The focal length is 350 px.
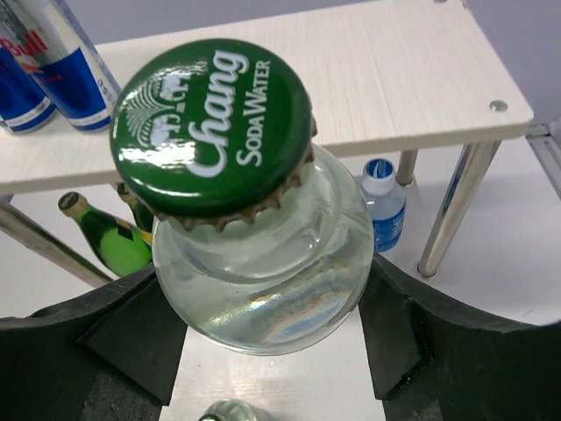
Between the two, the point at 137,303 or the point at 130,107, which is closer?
the point at 130,107

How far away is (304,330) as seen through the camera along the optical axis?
0.101 meters

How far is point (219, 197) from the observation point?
6.1 centimetres

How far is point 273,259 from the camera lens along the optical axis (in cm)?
8.9

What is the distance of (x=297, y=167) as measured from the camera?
67mm

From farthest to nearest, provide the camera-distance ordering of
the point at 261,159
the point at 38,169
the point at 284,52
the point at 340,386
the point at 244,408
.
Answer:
the point at 340,386 → the point at 244,408 → the point at 284,52 → the point at 38,169 → the point at 261,159

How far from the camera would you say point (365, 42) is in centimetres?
31.5

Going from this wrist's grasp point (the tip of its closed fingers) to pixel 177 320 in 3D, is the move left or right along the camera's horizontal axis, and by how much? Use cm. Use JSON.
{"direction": "left", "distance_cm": 3.4}

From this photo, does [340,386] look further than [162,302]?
Yes

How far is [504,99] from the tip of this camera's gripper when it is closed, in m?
0.215

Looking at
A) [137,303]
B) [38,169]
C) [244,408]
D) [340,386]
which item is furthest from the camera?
[340,386]

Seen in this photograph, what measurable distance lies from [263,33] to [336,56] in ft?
0.291

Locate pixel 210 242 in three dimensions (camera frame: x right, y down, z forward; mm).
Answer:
(-18, 8, 79)

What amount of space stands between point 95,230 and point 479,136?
42.6cm

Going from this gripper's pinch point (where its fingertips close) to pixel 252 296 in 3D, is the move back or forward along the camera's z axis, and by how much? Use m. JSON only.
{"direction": "back", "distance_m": 0.054}

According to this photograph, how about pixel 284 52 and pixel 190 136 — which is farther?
pixel 284 52

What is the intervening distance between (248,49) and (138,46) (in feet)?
1.211

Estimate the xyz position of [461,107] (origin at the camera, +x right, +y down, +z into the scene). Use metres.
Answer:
(0.127, -0.074, 0.251)

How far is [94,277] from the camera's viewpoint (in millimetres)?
465

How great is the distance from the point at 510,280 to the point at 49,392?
0.594m

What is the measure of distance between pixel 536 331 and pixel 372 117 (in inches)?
9.23

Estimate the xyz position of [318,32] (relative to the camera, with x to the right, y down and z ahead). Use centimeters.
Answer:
(3.0, -17.2, 33.5)

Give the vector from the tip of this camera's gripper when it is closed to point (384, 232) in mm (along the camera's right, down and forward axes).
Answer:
(107, 7, 212)

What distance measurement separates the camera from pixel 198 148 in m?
0.062

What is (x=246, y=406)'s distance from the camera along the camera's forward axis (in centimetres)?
37.8

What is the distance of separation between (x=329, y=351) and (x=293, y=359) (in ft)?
0.174

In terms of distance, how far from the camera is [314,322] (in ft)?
0.330
